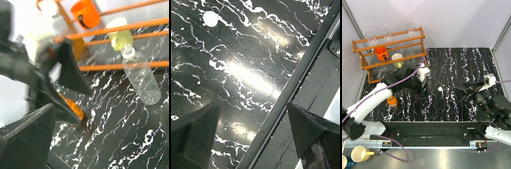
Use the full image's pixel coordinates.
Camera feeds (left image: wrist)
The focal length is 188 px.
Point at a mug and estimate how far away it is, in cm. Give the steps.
Location: (85, 12)
Endpoints: (78, 1), (94, 27)
Size in pixels = sqrt((94 - 78)**2 + (27 - 1)**2) = 31 px
True size ~ 11.1 cm
Distance from the camera = focal length * true size / size in pixels = 188 * 11.1 / 31 = 67.3 cm
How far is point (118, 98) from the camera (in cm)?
63.7
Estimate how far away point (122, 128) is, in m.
0.55
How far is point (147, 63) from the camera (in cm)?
48.0
